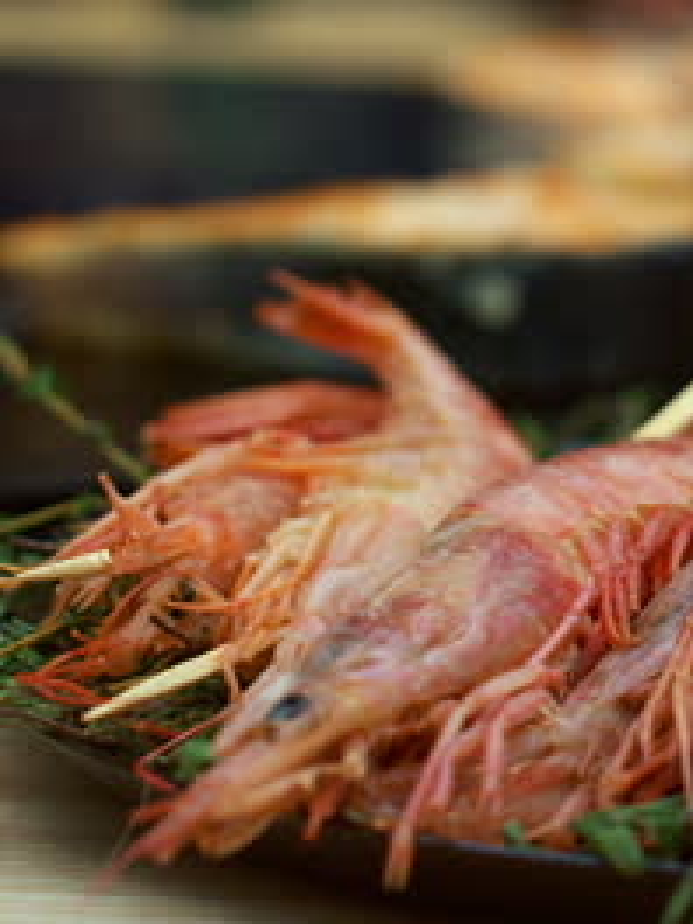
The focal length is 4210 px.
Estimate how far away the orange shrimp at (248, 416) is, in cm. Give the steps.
Opposite edges: (141, 439), (383, 398)
Physical span ≈ 4.9 cm
Span in pixels = √((383 − 141)² + (439 − 398)²) = 245 px
Distance from the camera = focal length × physical span / span in pixels = 4210 × 4.9 / 245 = 84.2 cm
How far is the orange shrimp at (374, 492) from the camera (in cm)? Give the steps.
Opposite edges: (279, 272), (279, 664)
Physical span ≈ 7.5 cm
Span in pixels = 664 − 272 = 392 px
Distance from the camera = focal length × physical span / span in pixels = 4210 × 7.5 / 392 = 80.5 cm
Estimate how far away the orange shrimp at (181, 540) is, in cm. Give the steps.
Opposite edges: (301, 382), (56, 699)
Physical span ≈ 7.5 cm
Span in pixels = √((301 − 56)² + (699 − 382)²) = 401 px
Distance from the camera = focal length × physical span / span in pixels = 4210 × 7.5 / 401 = 78.7 cm
